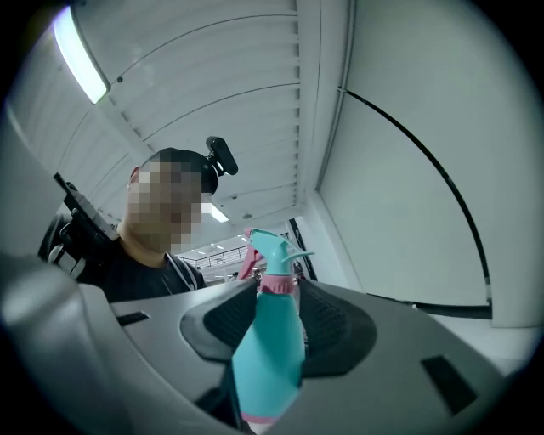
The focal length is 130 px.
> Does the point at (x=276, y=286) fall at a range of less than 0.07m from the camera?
no
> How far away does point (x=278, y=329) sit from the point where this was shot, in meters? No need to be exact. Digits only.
0.1
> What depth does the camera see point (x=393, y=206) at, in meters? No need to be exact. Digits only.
0.9
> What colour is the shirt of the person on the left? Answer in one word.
Black
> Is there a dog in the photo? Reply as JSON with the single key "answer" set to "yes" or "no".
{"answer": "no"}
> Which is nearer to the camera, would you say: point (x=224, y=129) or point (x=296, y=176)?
point (x=224, y=129)
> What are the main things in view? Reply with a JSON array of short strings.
["spray bottle", "gripper", "person", "ceiling light", "ceiling", "wall"]
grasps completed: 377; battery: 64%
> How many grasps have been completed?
377 grasps have been completed.
